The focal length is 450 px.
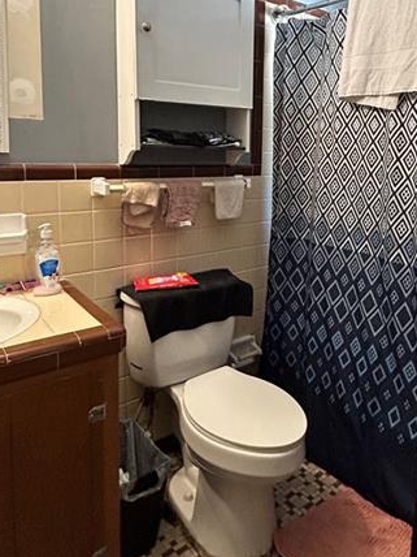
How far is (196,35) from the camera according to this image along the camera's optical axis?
1584 mm

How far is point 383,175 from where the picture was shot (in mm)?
1543

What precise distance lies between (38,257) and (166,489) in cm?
99

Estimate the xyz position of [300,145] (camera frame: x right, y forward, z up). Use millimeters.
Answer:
(407, 1872, 592)

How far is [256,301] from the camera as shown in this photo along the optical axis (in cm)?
223

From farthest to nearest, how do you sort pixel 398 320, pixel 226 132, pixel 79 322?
pixel 226 132 > pixel 398 320 > pixel 79 322

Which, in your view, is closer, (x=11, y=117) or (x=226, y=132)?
(x=11, y=117)

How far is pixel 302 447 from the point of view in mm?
1485

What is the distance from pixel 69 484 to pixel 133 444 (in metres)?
0.50

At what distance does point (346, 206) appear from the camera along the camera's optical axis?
1719 mm

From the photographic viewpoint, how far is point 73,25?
58.2 inches

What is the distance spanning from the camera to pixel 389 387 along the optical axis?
168 cm

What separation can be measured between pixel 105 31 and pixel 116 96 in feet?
0.73

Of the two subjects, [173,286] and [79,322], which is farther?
[173,286]

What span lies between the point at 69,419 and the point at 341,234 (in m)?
1.14

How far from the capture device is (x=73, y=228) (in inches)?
65.3

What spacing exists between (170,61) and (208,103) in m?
0.21

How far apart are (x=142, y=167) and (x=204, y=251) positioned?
47 cm

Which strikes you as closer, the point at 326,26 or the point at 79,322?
the point at 79,322

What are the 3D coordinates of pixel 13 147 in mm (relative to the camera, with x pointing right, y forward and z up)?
(-618, 1499, 433)

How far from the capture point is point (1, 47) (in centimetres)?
138

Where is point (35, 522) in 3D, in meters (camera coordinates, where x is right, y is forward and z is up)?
(-0.41, 1.30, -0.58)

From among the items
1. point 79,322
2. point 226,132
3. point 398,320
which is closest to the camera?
point 79,322
